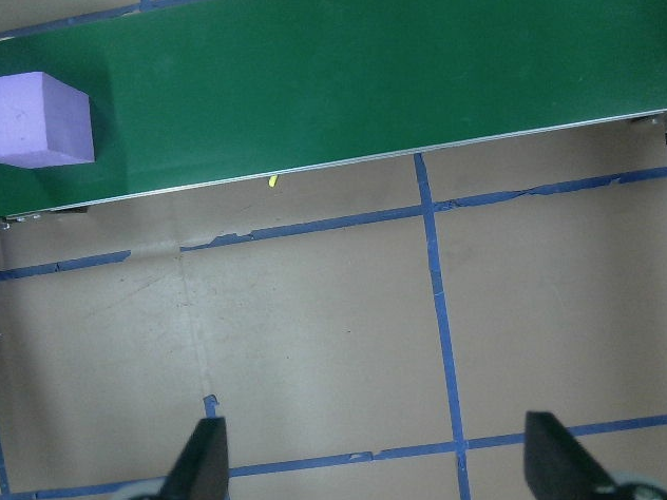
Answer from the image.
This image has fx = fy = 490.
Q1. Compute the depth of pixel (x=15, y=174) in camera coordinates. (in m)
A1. 0.422 metres from the camera.

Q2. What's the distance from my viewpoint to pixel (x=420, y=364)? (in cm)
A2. About 48.6 centimetres from the camera.

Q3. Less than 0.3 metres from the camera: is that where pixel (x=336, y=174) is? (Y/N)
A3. N

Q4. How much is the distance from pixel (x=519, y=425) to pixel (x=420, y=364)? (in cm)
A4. That's roughly 11.6 centimetres.

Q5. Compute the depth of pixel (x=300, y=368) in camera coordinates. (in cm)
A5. 49.5 centimetres or so.

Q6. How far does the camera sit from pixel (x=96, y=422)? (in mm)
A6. I'd estimate 513 millimetres.

